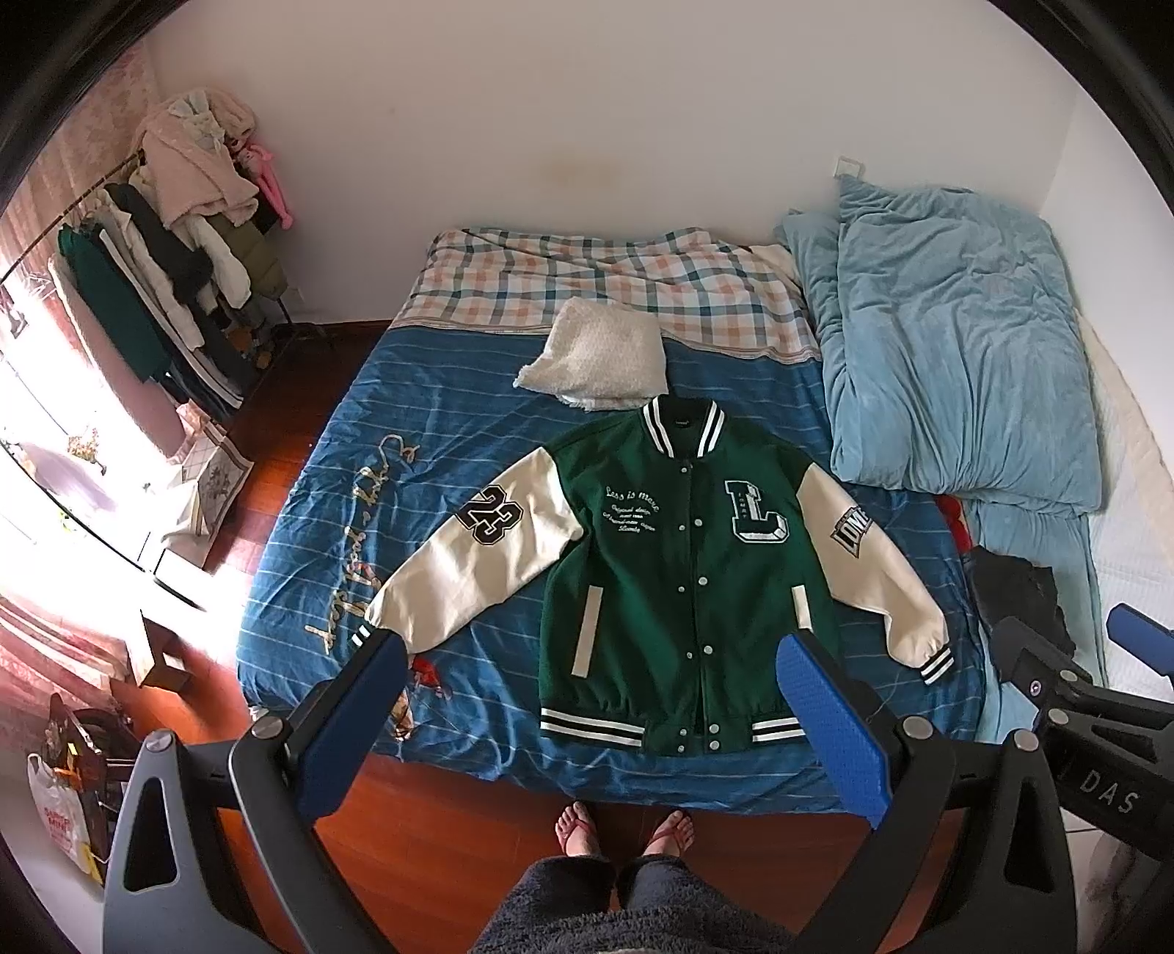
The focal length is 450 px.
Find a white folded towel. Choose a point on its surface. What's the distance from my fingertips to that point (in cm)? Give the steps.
Where the fingertips would meet: pixel (587, 613), depth ≈ 13.1 cm
White folded towel: pixel (596, 360), depth ≈ 87.0 cm
Ahead = object depth - fingertip depth = 87.0 - 13.1 = 73.9 cm
Right of the fingertips ≈ 1.6 cm
Down from the fingertips ≈ -30.6 cm
Distance = √(ahead² + right² + down²) = √(73.9² + 1.6² + (-30.6)²) = 80.0 cm
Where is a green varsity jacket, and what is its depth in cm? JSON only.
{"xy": [673, 573], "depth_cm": 70.7}
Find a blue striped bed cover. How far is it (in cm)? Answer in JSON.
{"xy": [307, 527], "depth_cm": 75.0}
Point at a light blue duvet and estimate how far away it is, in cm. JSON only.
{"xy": [954, 353], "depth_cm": 69.3}
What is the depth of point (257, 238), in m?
1.04
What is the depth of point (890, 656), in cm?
61.0
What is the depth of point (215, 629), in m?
1.06
